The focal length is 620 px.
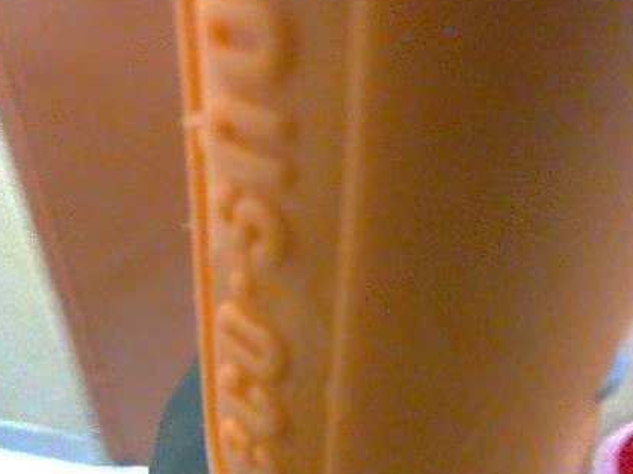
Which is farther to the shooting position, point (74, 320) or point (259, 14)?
point (74, 320)

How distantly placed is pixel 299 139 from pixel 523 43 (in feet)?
0.06

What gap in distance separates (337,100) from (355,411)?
0.095 ft

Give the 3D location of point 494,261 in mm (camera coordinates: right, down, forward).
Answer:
(15, 2, 51)

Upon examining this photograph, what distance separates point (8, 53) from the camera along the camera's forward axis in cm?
81.6

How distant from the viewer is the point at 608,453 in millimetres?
750

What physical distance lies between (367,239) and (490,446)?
0.92 inches

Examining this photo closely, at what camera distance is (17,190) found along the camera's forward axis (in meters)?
0.89

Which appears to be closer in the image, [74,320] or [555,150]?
[555,150]

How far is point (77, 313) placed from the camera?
97.2cm

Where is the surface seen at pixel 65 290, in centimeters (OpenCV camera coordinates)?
(-40.2, 8.7, 95.5)

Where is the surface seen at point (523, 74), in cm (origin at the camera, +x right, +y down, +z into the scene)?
(1.5, -1.2, 4.6)

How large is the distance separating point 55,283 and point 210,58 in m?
0.99

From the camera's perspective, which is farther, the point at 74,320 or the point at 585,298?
the point at 74,320

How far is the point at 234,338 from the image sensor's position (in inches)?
2.46

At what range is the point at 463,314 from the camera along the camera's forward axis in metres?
0.05

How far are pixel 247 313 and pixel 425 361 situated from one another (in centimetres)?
1.8

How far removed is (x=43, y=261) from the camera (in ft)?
3.07

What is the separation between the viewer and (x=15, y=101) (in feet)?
2.76

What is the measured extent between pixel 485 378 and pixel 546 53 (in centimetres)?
2.8

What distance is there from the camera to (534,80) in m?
0.05
